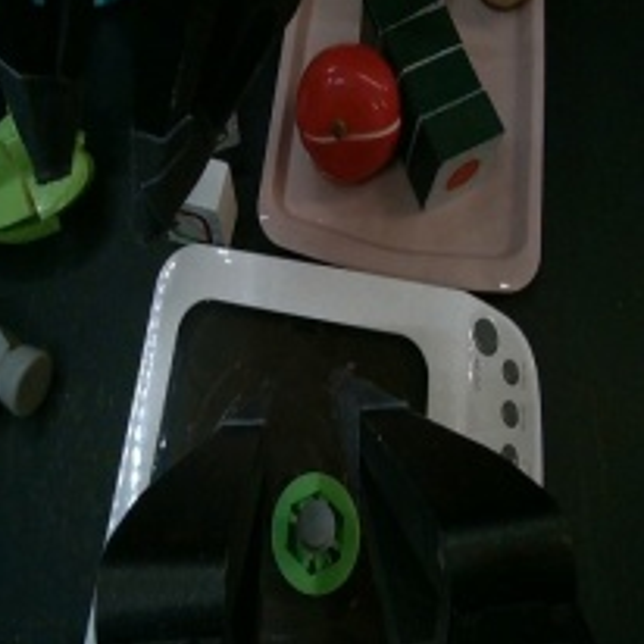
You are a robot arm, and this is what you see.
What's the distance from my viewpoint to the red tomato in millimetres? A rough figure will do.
I'd say 241 millimeters.
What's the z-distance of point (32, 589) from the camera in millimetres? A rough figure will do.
Estimated at 221 millimeters.
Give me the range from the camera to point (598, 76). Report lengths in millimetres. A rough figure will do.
Looks like 296 millimeters.
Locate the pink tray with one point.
(520, 170)
